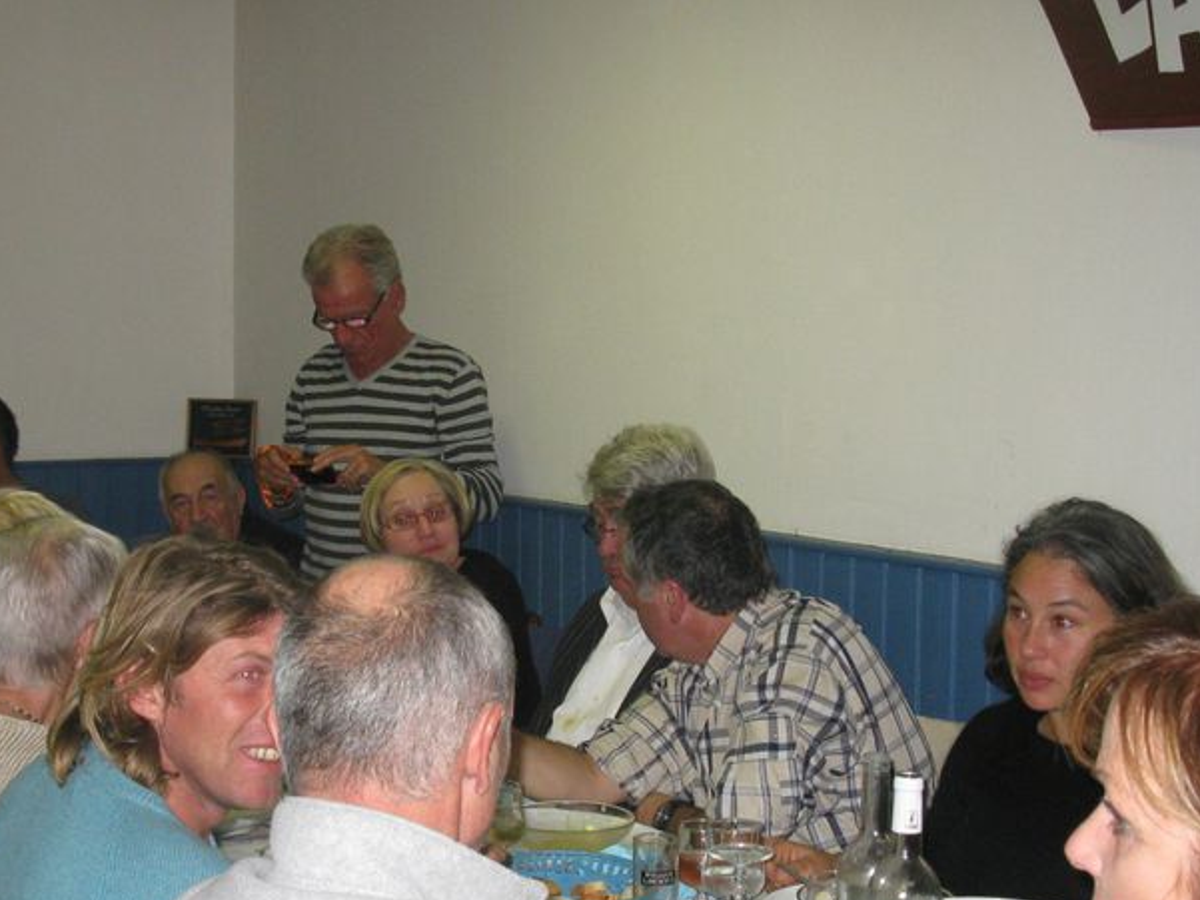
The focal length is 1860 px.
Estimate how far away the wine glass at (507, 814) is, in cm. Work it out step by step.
Endpoints: (516, 783), (503, 847)
Real size ≈ 9.0 cm
Size in pixels = √((516 - 503)² + (847 - 783)²) = 65 px
Depth = focal length · real size / size in pixels = 1860 · 9.0 / 65 = 257.5 cm
